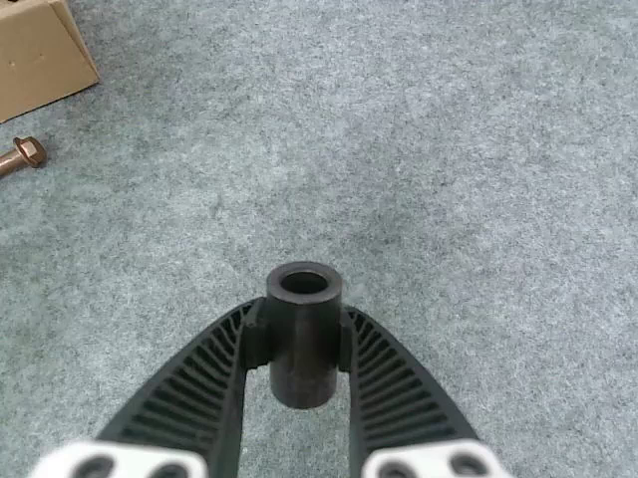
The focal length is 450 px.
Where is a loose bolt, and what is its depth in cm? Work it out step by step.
Pixel: (20, 155)
Endpoints: (16, 137), (24, 166)
Size in the image = sqrt((24 - 16)^2 + (166 - 137)^2) = 30 px
True size: about 1.7 cm
Distance = focal length * true size / size in the image = 450 * 1.7 / 30 = 25.5 cm
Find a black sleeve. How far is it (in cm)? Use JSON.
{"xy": [304, 340], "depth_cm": 11.8}
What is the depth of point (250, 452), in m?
0.232
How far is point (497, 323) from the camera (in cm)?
26.2
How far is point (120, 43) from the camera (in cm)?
31.5
